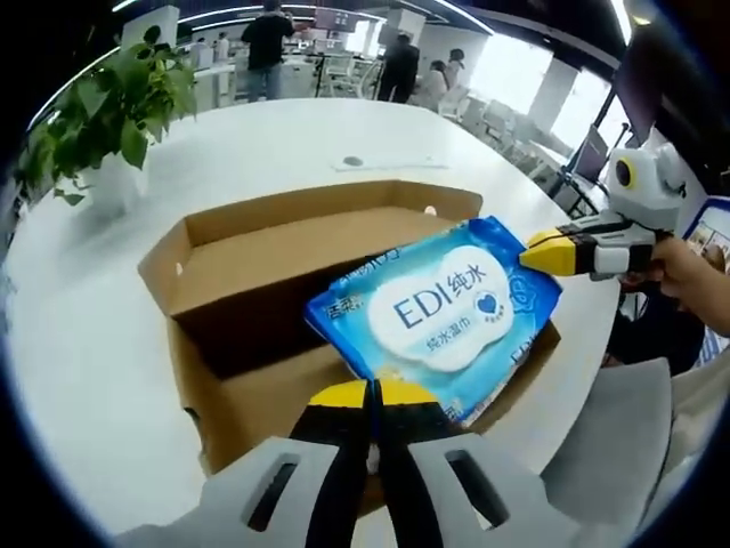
Give me the range from the camera to point x=195, y=168.
A: 10.5 cm B: 34.9 cm C: 19.2 cm

B

How far do you reckon point x=558, y=128 is from point x=354, y=304?
A: 1106.4 cm B: 515.1 cm

B

Nearer to camera: point x=228, y=198, or point x=558, y=128?
A: point x=228, y=198 B: point x=558, y=128

A

How far is point x=548, y=123 from where the picture was taken?
A: 515.9 cm B: 300.3 cm

B

depth from camera for point x=520, y=367
A: 18.8 cm B: 39.9 cm

A

